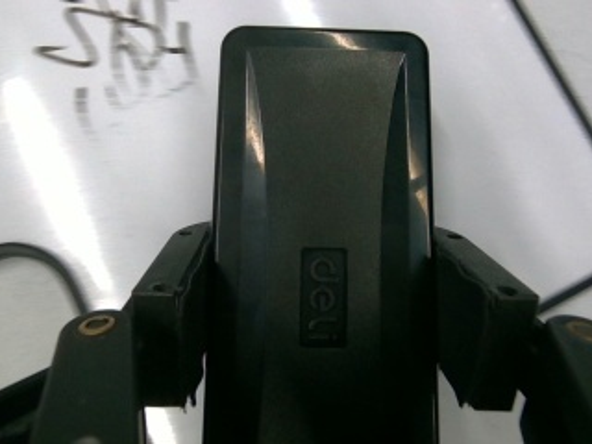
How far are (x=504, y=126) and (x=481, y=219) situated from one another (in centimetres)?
3.0

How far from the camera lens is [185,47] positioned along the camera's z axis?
12.0 cm

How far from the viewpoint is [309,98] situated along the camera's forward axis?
0.270ft

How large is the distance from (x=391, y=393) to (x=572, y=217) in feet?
0.29

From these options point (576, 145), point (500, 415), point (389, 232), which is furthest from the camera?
point (576, 145)

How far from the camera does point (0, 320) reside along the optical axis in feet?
0.35

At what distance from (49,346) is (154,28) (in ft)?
0.32

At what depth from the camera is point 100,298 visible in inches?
4.25

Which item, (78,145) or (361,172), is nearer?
(361,172)

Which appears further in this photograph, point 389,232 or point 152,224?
point 152,224

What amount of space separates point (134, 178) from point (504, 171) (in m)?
0.11

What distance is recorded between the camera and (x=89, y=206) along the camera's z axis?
0.11 metres

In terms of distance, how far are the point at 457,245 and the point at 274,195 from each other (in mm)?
38

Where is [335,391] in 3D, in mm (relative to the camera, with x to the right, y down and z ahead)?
(7, 31, 75)

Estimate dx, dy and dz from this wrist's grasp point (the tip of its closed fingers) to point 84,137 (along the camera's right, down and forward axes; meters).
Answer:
(-0.064, -0.031, 0.000)

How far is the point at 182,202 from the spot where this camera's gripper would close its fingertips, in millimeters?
37

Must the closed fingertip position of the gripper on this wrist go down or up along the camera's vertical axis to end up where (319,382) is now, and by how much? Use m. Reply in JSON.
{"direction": "down", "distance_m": 0.023}

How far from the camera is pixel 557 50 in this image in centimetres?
13.6

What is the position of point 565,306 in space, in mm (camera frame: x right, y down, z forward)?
(79, 25, 123)

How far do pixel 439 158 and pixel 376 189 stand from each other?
0.05 m

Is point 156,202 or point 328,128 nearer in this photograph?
point 328,128

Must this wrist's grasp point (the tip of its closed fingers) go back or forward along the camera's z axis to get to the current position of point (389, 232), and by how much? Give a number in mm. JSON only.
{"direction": "back", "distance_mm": 33}

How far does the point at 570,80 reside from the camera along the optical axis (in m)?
0.14

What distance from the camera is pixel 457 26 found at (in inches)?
5.12

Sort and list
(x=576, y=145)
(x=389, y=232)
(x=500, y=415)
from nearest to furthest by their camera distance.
1. (x=389, y=232)
2. (x=500, y=415)
3. (x=576, y=145)

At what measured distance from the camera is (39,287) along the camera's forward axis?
0.11 m

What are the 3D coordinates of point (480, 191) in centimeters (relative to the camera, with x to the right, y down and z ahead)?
(5.5, -0.9, 12.3)
